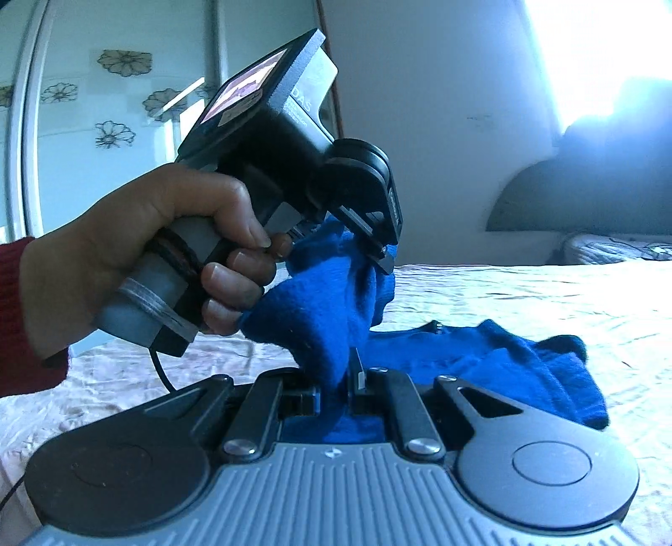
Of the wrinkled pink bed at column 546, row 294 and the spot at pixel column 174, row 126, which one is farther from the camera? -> The spot at pixel column 174, row 126 is the more distant one.
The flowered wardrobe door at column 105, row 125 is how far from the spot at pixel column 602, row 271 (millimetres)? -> About 1364 millimetres.
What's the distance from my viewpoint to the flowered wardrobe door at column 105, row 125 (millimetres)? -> It's roughly 674 millimetres from the lens.
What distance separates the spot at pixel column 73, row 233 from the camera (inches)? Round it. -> About 4 inches.
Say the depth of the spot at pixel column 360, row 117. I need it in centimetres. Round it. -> 158 centimetres or so.
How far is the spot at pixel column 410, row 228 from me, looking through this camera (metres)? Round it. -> The camera is 1.61 metres from the spot at pixel column 410, row 228.
